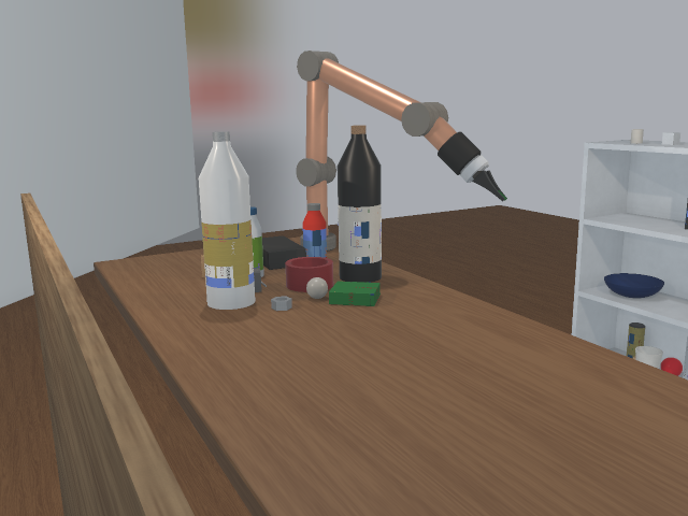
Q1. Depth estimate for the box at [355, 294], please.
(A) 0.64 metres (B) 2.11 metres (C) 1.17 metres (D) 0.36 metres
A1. C

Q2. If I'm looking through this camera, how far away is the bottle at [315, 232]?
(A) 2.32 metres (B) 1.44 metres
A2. B

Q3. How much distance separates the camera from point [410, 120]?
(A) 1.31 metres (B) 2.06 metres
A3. A

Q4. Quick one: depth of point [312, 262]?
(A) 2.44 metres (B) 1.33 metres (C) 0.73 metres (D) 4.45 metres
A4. B

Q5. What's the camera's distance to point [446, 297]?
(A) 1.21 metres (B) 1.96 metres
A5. A

